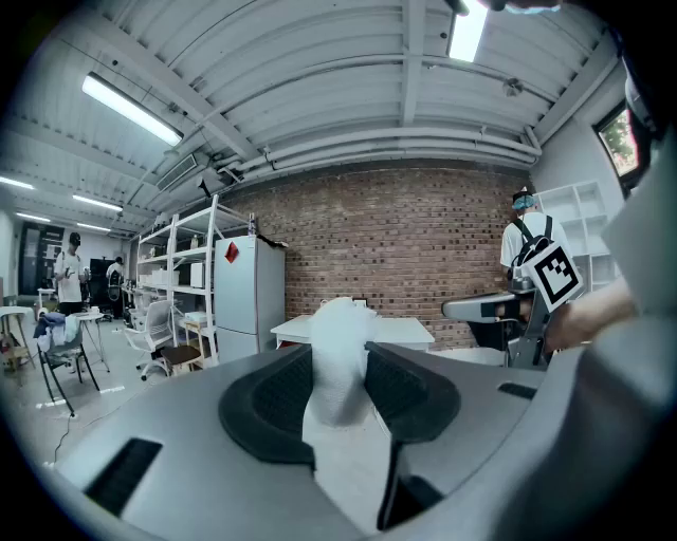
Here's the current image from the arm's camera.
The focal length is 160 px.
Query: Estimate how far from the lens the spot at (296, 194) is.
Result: About 190 centimeters
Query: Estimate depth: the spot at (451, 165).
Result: About 153 centimeters
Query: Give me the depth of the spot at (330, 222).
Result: About 178 centimeters
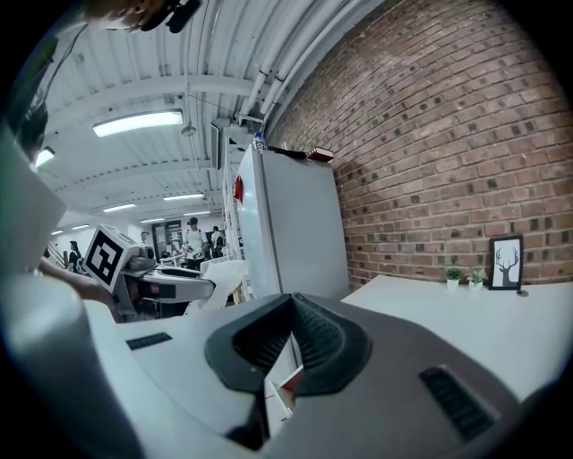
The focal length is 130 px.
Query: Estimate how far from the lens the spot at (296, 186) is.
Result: About 69 centimeters
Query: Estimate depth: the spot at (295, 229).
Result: About 67 centimeters
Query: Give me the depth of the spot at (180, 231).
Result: About 384 centimeters
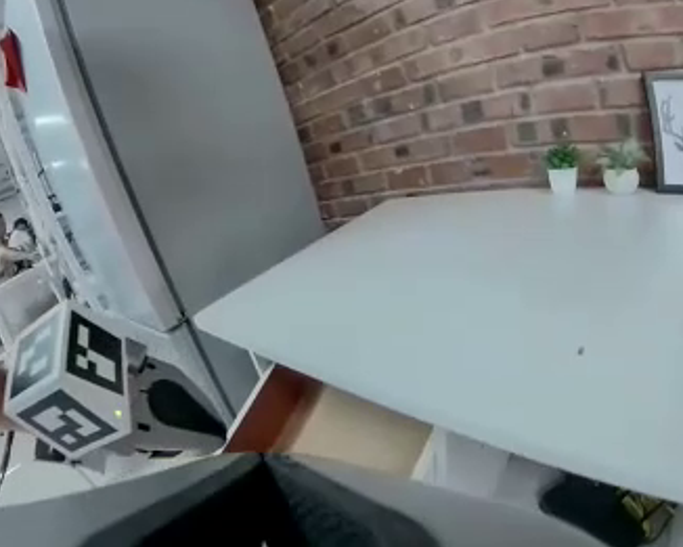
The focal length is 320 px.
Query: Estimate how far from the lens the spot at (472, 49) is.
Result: About 59 centimeters
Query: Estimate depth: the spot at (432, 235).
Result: About 53 centimeters
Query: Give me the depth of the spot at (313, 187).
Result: About 99 centimeters
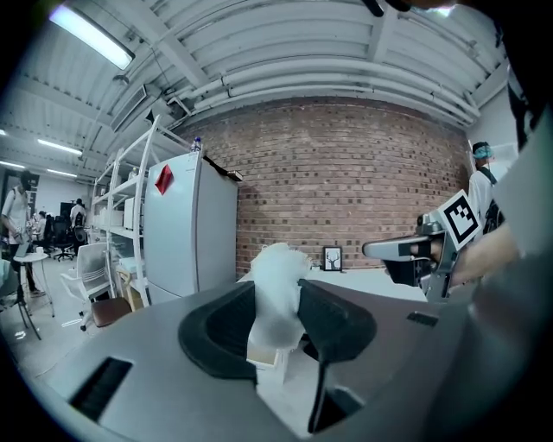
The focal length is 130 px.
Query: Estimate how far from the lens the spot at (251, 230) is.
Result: About 120 centimeters
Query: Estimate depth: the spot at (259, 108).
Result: About 125 centimeters
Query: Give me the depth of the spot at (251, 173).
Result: About 122 centimeters
